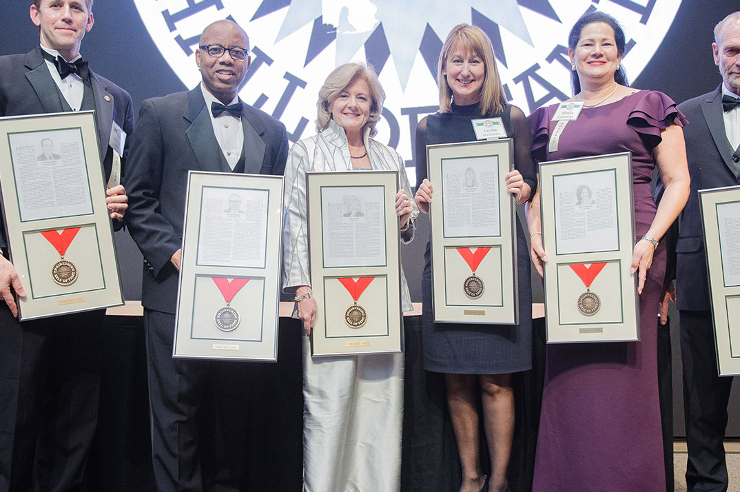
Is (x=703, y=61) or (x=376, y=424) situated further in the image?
(x=703, y=61)

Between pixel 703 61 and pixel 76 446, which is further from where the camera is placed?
pixel 703 61

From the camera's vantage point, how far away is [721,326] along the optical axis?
2.26 metres

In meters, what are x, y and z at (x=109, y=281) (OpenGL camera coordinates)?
(-0.80, -0.11, -2.16)

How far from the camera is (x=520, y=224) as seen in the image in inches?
99.0

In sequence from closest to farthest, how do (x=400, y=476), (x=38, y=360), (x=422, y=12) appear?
(x=38, y=360)
(x=400, y=476)
(x=422, y=12)

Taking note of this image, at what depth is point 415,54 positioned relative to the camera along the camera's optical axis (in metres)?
3.45

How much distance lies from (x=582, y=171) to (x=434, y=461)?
1.23 m

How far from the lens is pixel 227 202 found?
2194 mm

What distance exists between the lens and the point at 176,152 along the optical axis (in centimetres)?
229

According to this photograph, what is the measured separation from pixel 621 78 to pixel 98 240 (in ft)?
6.14

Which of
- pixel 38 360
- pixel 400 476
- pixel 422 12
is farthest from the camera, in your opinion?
pixel 422 12

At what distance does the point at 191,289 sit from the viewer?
2.15 m

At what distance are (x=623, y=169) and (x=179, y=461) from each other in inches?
67.0

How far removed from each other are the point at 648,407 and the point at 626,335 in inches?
11.8

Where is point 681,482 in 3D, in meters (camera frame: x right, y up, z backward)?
(1.39, -1.05, -2.99)

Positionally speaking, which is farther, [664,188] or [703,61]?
[703,61]

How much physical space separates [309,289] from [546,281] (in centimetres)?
79

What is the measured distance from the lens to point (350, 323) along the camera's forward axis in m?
2.28

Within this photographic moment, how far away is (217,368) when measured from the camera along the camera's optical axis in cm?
251

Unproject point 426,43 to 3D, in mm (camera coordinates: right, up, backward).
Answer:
(279, 994, -3446)

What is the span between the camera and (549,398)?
242cm

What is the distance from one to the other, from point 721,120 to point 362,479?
181 cm
